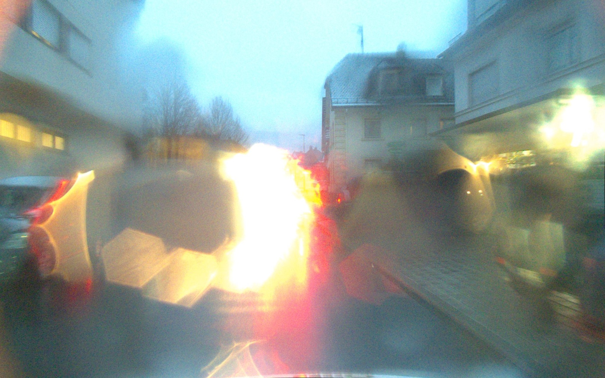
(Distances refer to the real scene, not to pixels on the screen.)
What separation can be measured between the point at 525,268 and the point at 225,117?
59.8m

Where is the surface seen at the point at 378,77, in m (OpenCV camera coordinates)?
(4.84, -7.07, 34.74)

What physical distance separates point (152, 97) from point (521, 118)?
19989 mm

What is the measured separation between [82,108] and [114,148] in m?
6.75

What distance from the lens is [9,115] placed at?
1361cm

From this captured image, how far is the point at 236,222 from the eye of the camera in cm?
4275

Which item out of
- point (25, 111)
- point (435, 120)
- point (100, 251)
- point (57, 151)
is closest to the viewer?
point (100, 251)

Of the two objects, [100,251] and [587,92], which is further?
[587,92]

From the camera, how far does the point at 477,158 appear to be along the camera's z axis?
894 inches

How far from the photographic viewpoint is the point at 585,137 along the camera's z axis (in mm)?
14063

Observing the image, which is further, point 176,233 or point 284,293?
point 176,233

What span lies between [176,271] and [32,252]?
73.0 feet

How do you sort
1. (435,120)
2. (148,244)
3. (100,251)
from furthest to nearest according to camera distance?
(435,120), (148,244), (100,251)

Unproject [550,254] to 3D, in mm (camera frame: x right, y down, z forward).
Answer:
(2747, 739, 5749)

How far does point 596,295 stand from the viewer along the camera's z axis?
382 centimetres

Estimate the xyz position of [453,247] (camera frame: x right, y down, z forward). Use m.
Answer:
(3.51, 1.41, 12.25)

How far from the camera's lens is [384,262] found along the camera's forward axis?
10262 mm

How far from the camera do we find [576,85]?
14.6 meters

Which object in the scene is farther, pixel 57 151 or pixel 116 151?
pixel 116 151

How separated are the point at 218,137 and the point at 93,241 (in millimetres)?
54815

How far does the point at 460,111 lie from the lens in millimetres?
22432

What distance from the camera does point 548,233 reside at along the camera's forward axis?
5655 mm

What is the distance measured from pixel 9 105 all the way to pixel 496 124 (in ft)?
52.9
